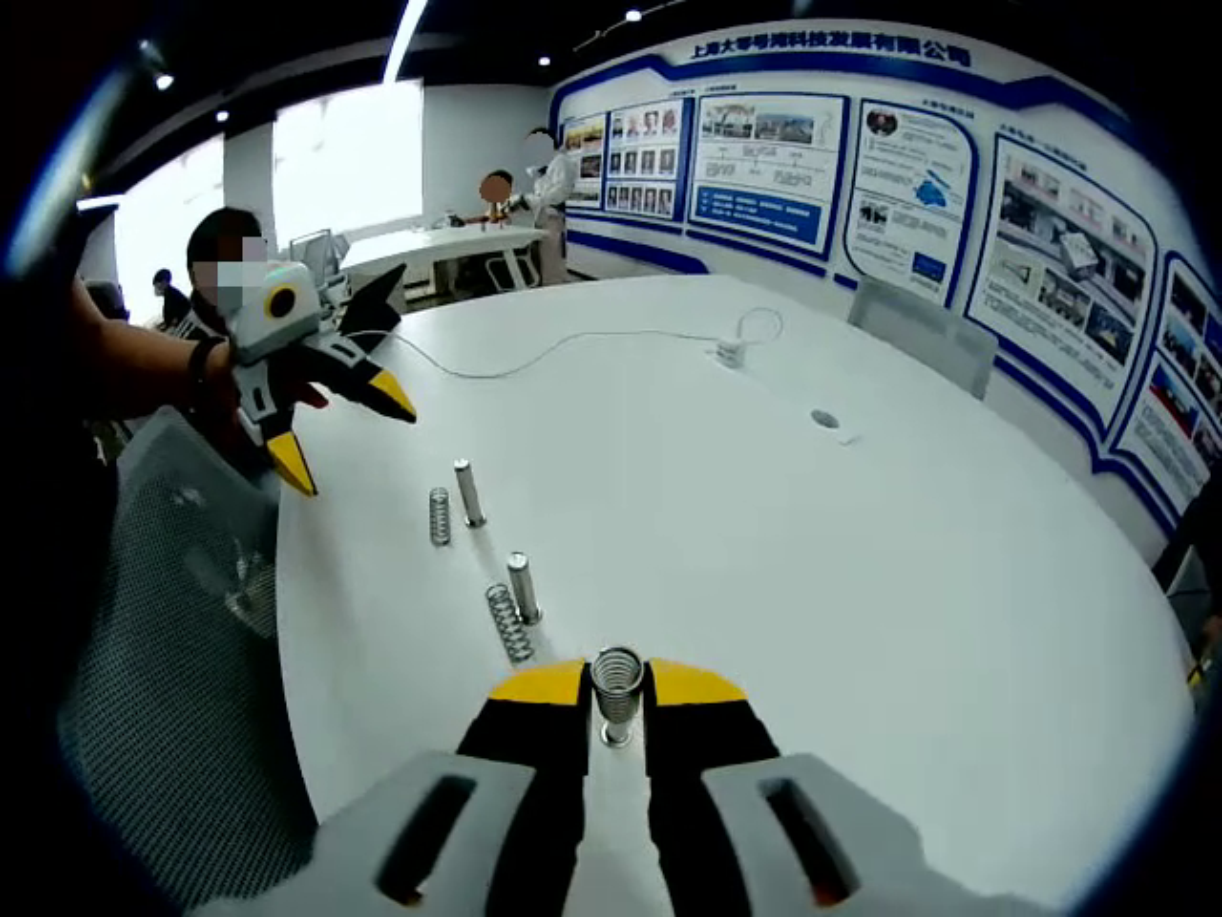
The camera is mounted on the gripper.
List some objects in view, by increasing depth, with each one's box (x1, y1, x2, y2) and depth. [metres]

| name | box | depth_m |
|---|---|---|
| metal pin | [590, 648, 643, 747] | 0.117 |
| metal pin | [506, 552, 542, 625] | 0.208 |
| white desk | [277, 277, 1191, 915] | 0.257 |
| metal pin | [454, 458, 487, 527] | 0.260 |
| white power adapter | [714, 338, 747, 369] | 0.532 |
| gray mesh chair | [848, 279, 999, 399] | 0.726 |
| white desk | [340, 225, 546, 290] | 1.772 |
| gray mesh chair | [290, 229, 349, 306] | 1.984 |

